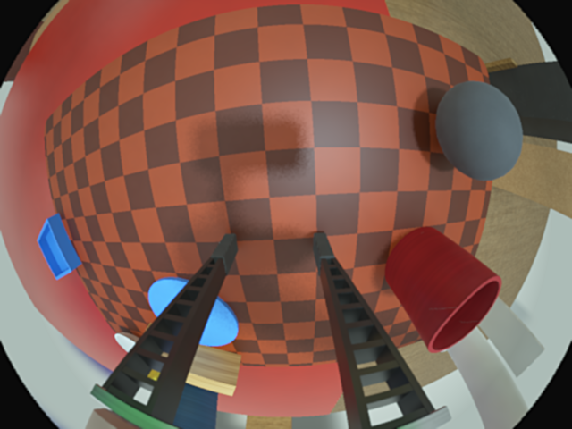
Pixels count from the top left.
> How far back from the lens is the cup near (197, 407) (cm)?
14.4 cm
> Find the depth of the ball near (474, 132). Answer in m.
0.060 m
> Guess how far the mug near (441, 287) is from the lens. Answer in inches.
3.2 in
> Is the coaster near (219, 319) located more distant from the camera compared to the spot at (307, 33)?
yes
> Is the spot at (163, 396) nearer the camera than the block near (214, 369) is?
yes
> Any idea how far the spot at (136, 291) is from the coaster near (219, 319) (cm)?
10.4 cm
